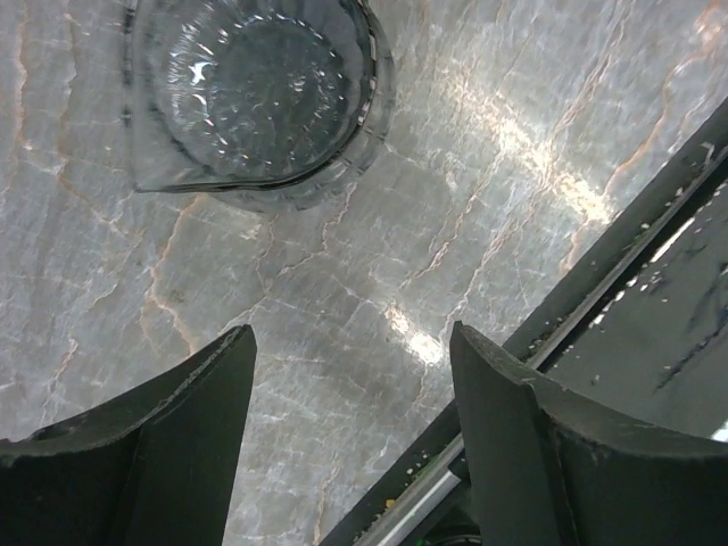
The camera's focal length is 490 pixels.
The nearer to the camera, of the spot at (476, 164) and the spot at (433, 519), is the spot at (476, 164).
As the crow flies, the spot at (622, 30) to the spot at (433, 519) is 29.2 cm.
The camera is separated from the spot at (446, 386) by 28.6 cm.
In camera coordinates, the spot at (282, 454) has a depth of 28.7 cm.
